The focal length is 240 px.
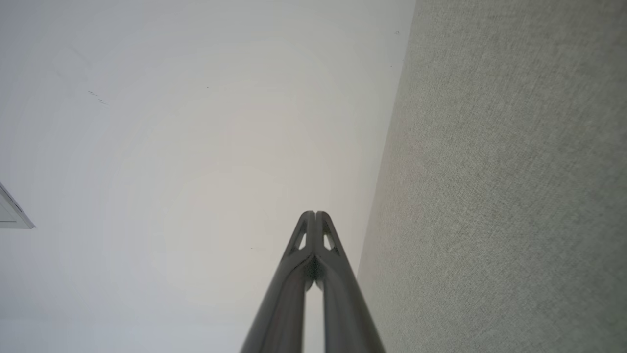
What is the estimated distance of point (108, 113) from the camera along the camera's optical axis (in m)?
0.499

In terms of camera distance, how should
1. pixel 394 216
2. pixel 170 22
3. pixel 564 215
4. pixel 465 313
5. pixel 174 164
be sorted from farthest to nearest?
pixel 174 164
pixel 170 22
pixel 394 216
pixel 465 313
pixel 564 215

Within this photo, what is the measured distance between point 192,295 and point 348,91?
749 millimetres

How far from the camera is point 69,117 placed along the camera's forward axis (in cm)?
48.3

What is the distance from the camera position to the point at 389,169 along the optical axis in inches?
13.84

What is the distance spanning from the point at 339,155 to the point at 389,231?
266 mm

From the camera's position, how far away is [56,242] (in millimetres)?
598

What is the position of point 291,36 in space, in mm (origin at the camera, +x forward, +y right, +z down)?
(493, -43, -291)

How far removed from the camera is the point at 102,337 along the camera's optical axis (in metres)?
0.754

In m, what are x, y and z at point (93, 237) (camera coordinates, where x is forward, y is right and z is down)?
(0.609, -0.567, 0.154)

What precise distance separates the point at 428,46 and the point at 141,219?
71.7cm

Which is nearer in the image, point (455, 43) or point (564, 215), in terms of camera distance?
point (564, 215)

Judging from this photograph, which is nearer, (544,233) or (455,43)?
(544,233)

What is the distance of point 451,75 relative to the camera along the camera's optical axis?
204 millimetres

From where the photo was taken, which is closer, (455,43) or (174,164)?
(455,43)

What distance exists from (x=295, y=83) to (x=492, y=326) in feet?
1.665

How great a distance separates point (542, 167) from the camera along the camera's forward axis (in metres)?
0.125

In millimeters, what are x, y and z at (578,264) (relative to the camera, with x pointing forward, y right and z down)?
(108, 126, 41)

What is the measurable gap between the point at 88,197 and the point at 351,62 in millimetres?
693

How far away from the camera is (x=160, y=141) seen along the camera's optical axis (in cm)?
54.1

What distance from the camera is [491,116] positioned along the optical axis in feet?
0.522

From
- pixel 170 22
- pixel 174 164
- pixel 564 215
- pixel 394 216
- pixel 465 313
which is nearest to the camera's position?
pixel 564 215

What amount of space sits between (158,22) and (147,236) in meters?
0.515
